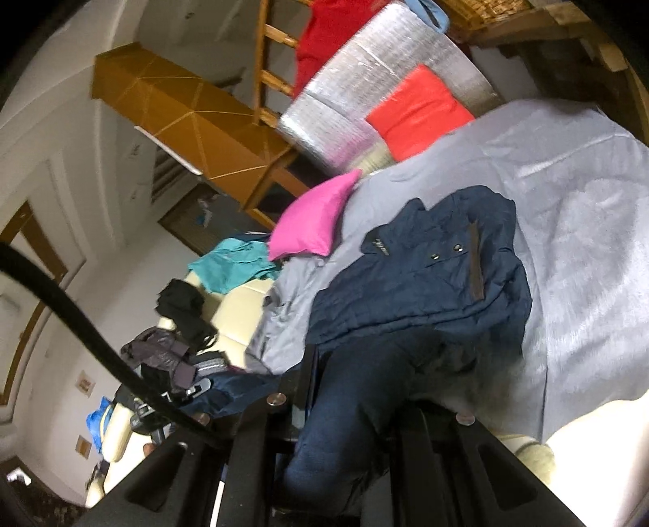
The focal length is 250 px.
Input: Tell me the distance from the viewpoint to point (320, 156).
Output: 126.3 centimetres
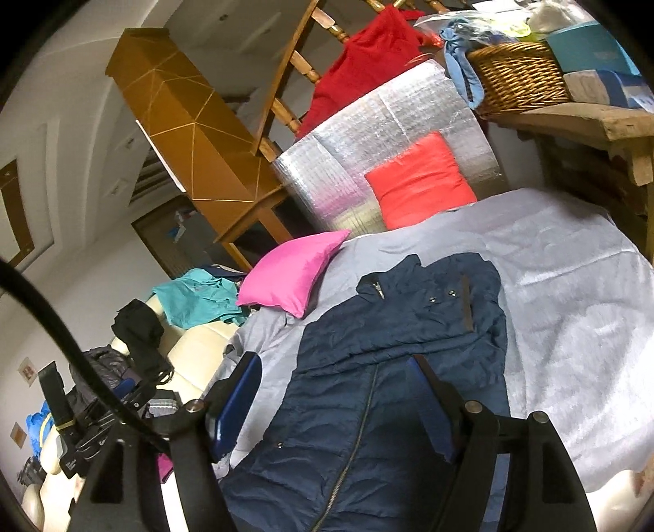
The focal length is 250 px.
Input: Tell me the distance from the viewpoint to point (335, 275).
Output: 91.2 centimetres
